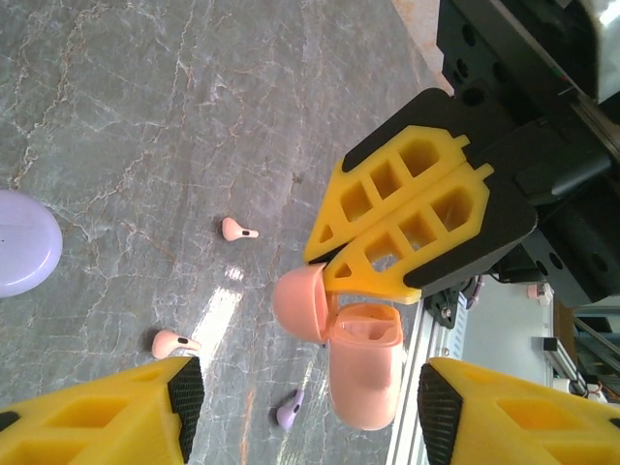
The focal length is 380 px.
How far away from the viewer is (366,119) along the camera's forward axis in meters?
0.44

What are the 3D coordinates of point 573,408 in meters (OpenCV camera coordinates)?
(0.046, 0.030, 0.064)

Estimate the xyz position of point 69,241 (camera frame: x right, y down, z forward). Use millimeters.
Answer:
(-127, 4, 204)

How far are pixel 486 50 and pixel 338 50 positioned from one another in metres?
0.34

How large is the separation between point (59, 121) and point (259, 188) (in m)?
0.14

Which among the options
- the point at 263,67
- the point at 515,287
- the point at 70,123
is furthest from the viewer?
the point at 515,287

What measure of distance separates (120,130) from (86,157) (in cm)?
2.8

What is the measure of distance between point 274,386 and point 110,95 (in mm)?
229

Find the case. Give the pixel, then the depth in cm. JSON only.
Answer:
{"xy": [363, 373], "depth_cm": 9.8}

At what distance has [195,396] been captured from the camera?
0.287 ft

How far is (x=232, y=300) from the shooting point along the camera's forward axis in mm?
272

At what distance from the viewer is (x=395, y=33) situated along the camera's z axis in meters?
0.52

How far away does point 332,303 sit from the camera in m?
0.13

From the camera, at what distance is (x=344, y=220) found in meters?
0.12

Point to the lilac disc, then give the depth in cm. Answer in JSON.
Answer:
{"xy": [19, 242], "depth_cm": 17.1}

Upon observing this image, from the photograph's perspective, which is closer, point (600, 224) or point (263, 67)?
point (600, 224)

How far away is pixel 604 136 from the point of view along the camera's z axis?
3.79 inches

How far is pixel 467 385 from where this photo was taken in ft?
0.24

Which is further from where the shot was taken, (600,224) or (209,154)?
(209,154)
